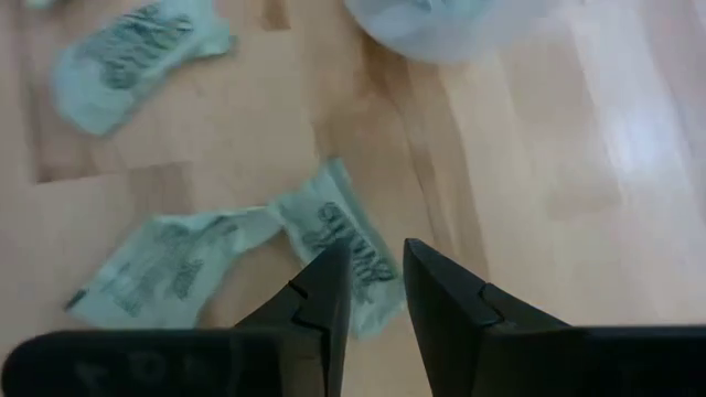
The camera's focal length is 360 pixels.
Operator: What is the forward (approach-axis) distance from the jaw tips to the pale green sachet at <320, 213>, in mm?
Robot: 19 millimetres
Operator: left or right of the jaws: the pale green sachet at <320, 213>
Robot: left
